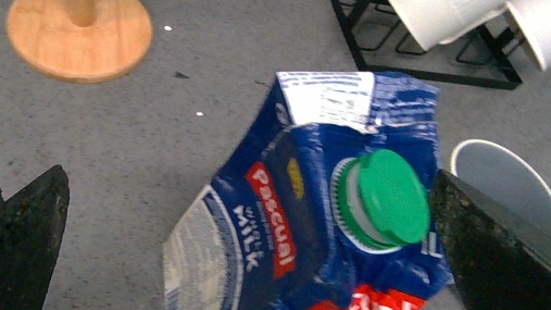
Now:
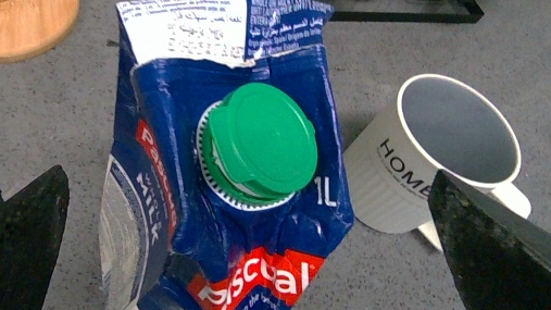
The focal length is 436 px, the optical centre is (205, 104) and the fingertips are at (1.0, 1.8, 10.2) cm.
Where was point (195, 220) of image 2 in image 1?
[339, 257]
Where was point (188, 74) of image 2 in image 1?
[332, 136]
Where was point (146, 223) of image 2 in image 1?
[239, 250]
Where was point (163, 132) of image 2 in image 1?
[314, 182]
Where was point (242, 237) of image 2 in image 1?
[359, 275]
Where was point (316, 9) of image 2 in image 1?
[428, 90]
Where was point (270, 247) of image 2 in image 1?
[375, 285]
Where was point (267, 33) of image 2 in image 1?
[385, 105]
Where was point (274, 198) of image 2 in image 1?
[396, 245]
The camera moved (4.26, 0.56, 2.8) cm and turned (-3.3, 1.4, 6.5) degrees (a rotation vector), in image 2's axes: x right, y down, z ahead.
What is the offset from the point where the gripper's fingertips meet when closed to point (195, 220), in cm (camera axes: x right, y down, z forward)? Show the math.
Match in image 1: (339, 257)
Lens distortion: small
Corrected for the turn = (339, 257) rotated by (3.3, -1.4, -6.5) degrees = (340, 213)
Shift in x = 340 - 195 = 145 px
Pixels from centre = 340 - 205 = 135 px
Depth = (focal length · move right - pixels from centre · move ahead) / shift = (436 · 4.26 - 135 · 2.8) / 145 = (1857.36 - 378) / 145 = 1479.36 / 145 = 10.2 cm
Right of the camera = (x - centre x) · depth / focal length = (195 - 205) · 10.2 / 436 = -0.2 cm
Down from the camera = (y - centre y) · depth / focal length = (220 - 104) · 10.2 / 436 = 2.7 cm
Offset = (right, down, depth) - fingertips = (-0.2, 2.7, 10.2) - (1.0, 1.8, 10.2) = (-1.2, 0.9, 0.0) cm
If I closed now, would that point be between the fingertips? yes
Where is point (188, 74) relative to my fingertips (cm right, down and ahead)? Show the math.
Match in image 1: (332, 136)
Lens distortion: small
Corrected for the turn = (332, 136) rotated by (3.3, -1.4, -6.5) degrees = (322, 97)
Shift in x = 322 - 188 = 134 px
Pixels from centre = 322 - 205 = 117 px
Depth = (focal length · move right - pixels from centre · move ahead) / shift = (436 · 4.26 - 117 · 2.8) / 134 = (1857.36 - 327.6) / 134 = 1529.76 / 134 = 11.4 cm
Right of the camera = (x - centre x) · depth / focal length = (188 - 205) · 11.4 / 436 = -0.4 cm
Down from the camera = (y - centre y) · depth / focal length = (74 - 104) · 11.4 / 436 = -0.8 cm
Offset = (right, down, depth) - fingertips = (-0.4, -0.8, 11.4) - (1.0, 1.8, 10.2) = (-1.4, -2.6, 1.2) cm
If I closed now, would that point be between the fingertips? no
